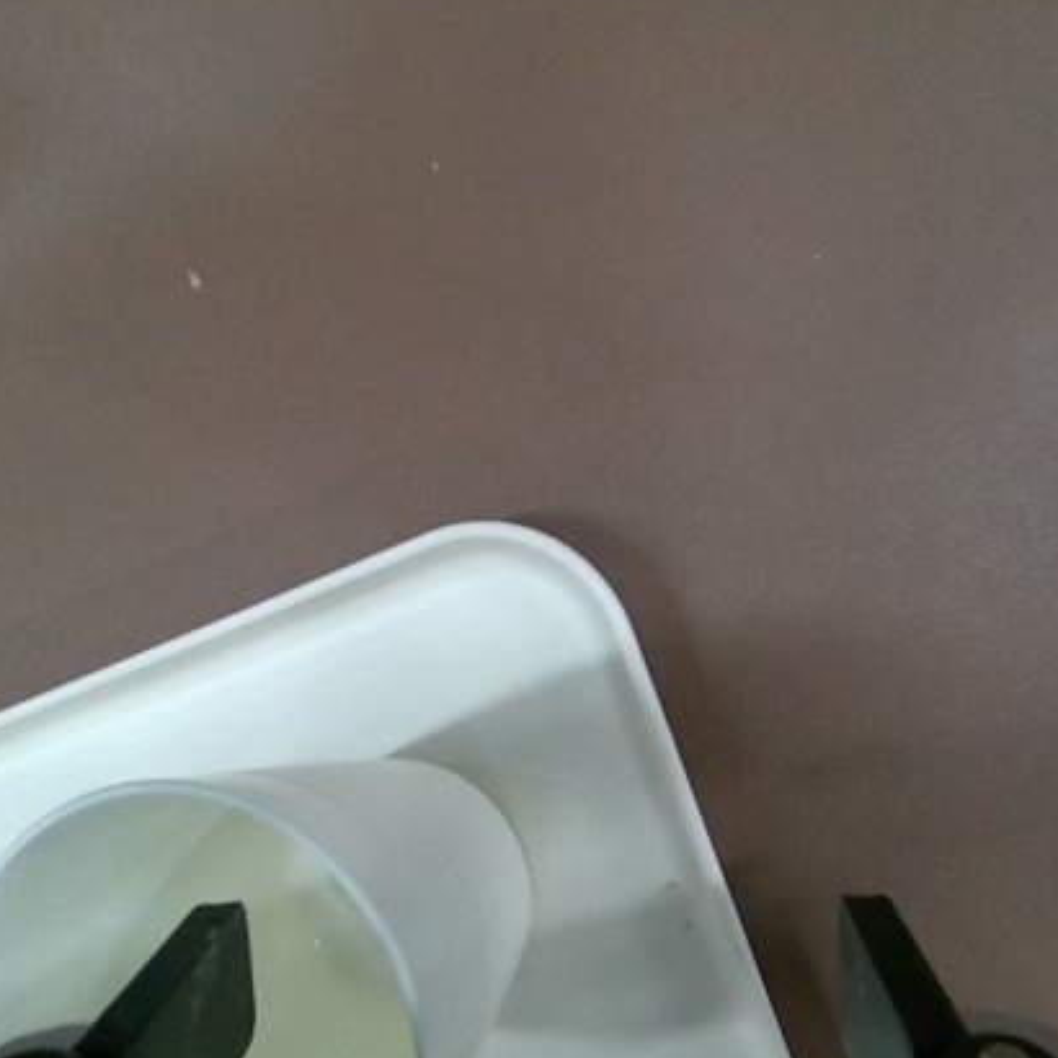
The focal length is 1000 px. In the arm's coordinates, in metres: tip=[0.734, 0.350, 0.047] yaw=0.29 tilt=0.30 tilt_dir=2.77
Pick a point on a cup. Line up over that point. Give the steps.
Cup: at (378, 876)
Where the gripper would land: (607, 851)
Error right in the image ≈ -0.017 m
Error up in the image ≈ 0.011 m (measured parallel to the ground, though from here the point appears below the landing spot)
Image right, in the arm's axes = (cos(yaw), sin(yaw)) = (cos(0.29), sin(0.29)) = (0.958, 0.286)
Image up, in the arm's axes = (-sin(yaw), cos(yaw)) = (-0.286, 0.958)
Move = error right × image right + error up × image up = -0.017 × (0.958, 0.286) + 0.011 × (-0.286, 0.958) = (-0.019, 0.006) m
Goal = tip + move = (0.734, 0.350) + (-0.019, 0.006) = (0.715, 0.356) m
Length of the move = √((-0.019)² + 0.006²) = 0.01992 m
Lined up before moving (within 0.02 m)? 0.01992 < 0.02, so yes
